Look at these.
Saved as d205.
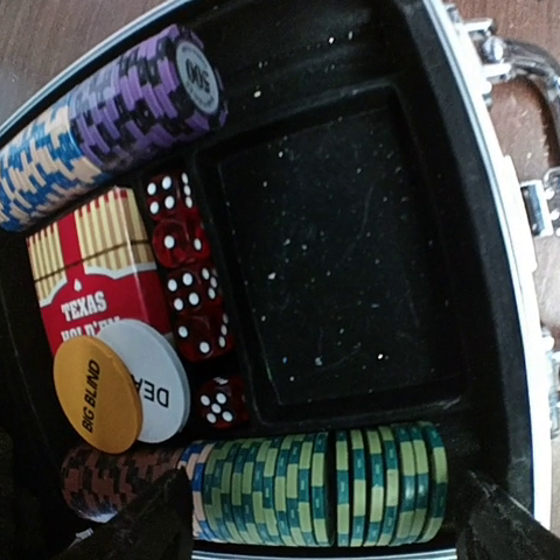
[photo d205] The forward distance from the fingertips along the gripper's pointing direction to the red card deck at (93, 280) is 2.3 inches.
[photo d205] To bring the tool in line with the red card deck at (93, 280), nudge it left.
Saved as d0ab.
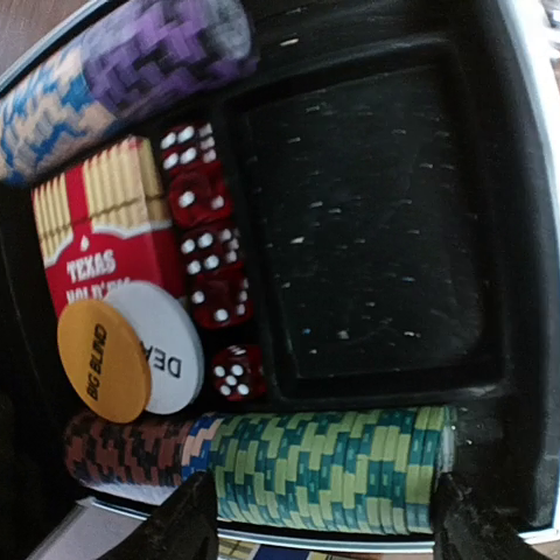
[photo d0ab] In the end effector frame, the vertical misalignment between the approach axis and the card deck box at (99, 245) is 2.0 inches up.
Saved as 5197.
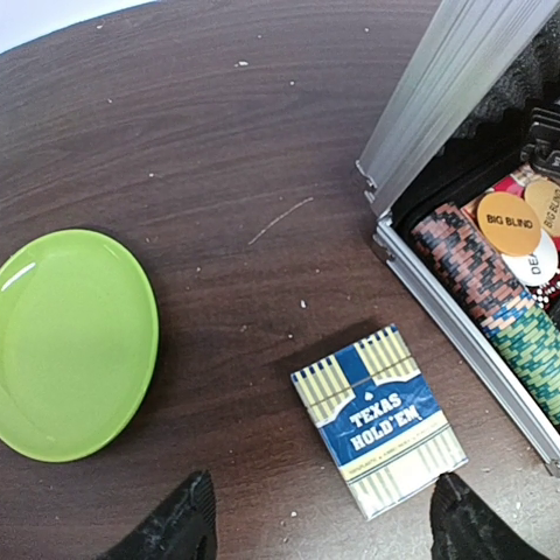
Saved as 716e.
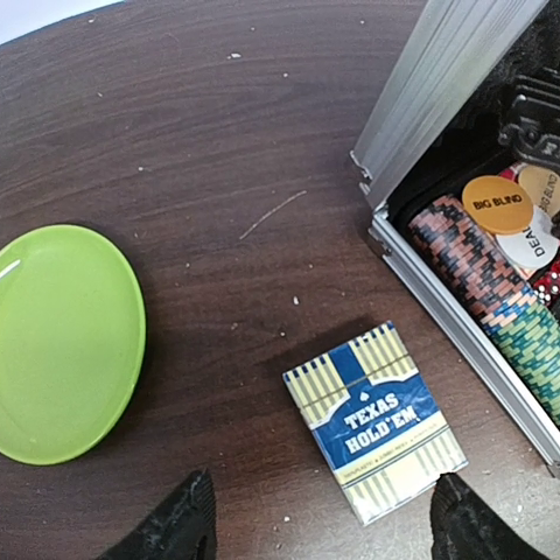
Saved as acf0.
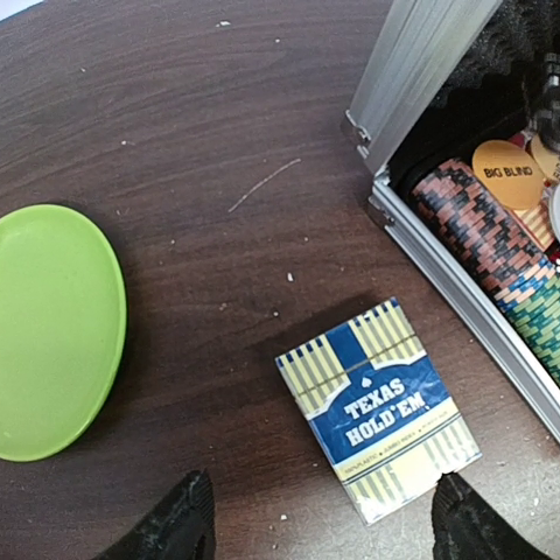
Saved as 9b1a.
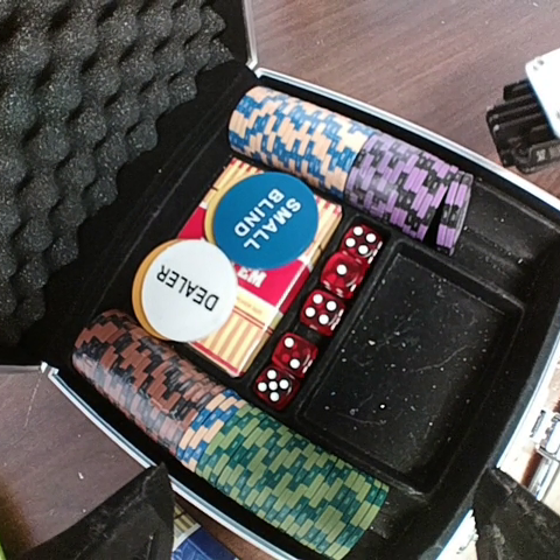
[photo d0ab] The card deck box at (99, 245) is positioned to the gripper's left.
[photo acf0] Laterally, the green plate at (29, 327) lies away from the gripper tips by 6.9 inches left.
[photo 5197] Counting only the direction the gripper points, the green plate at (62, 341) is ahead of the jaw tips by 4.8 inches.
